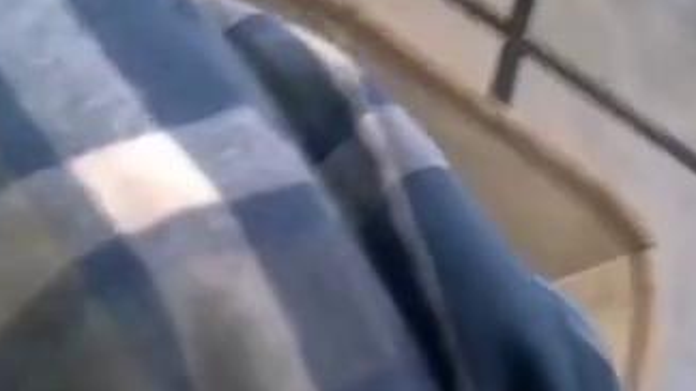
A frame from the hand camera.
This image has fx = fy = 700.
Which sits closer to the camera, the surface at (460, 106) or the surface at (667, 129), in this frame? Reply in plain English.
Closer: the surface at (460, 106)
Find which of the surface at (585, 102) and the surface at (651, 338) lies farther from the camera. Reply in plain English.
Probably the surface at (585, 102).
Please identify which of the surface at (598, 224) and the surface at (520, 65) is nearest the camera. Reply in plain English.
Closer: the surface at (598, 224)
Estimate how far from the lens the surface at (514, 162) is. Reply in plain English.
I'd say 26.0 cm.
